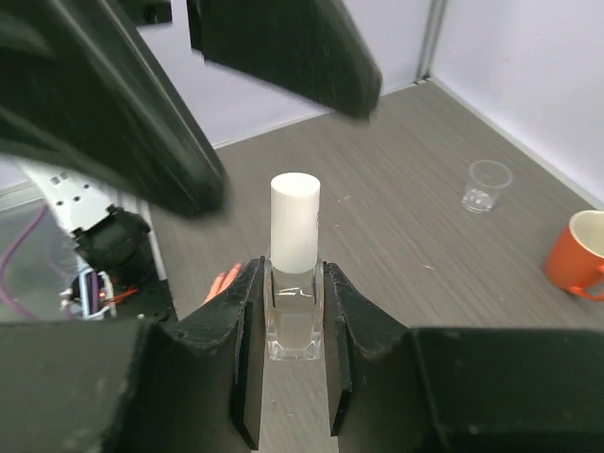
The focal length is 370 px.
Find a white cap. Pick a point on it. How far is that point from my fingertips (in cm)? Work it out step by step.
Where the fingertips would meet: at (296, 270), depth ≈ 14.9 cm
White cap: at (294, 191), depth ≈ 11.1 cm
Forward = object depth − fingertip depth = 11.1 − 14.9 = -3.8 cm
Right of the fingertips ≈ 0.0 cm
Down from the fingertips ≈ -2.8 cm
Straight-line distance = √(forward² + right² + down²) = √((-3.8)² + 0.0² + (-2.8)²) = 4.7 cm
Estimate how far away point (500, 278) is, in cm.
55.1
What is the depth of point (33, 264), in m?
0.604
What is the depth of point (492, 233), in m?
0.603
